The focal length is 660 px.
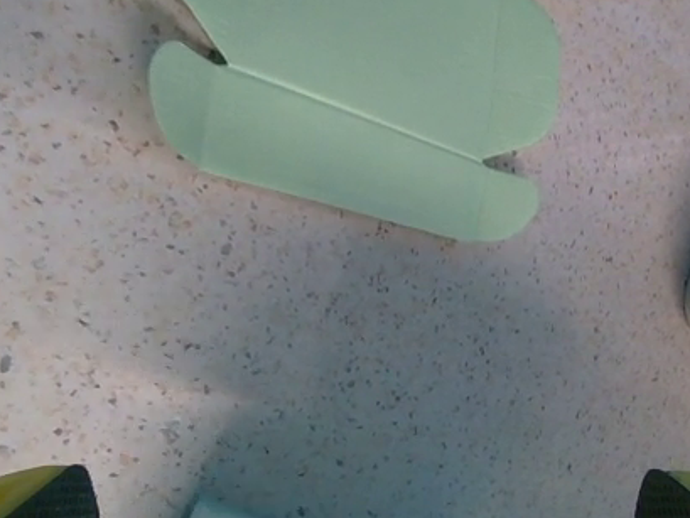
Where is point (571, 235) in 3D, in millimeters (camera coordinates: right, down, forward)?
(131, -14, 379)

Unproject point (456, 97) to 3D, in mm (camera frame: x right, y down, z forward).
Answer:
(53, -77, 310)

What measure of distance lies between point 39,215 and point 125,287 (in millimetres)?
37

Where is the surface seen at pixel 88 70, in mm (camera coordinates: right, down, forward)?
(-86, -64, 222)

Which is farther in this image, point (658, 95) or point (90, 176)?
point (658, 95)

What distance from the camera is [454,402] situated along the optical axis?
331 mm

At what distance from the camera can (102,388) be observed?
0.755ft

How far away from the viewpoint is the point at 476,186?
1.043 feet

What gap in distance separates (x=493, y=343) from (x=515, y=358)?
0.021m

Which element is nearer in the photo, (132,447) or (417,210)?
(132,447)

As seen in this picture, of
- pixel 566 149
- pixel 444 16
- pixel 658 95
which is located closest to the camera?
pixel 444 16

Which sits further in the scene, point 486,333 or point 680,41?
point 680,41

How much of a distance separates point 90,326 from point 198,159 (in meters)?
0.069

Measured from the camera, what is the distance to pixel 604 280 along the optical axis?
402 mm

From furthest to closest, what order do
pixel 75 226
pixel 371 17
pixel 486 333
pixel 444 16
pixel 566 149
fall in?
pixel 566 149, pixel 486 333, pixel 444 16, pixel 371 17, pixel 75 226

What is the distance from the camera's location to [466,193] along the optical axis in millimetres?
315

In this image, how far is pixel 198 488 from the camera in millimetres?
253

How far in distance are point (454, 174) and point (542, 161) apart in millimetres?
77

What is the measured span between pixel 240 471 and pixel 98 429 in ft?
0.200

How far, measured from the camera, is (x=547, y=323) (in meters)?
0.371

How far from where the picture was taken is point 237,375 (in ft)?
0.854

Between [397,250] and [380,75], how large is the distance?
79 millimetres

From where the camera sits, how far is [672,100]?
435mm
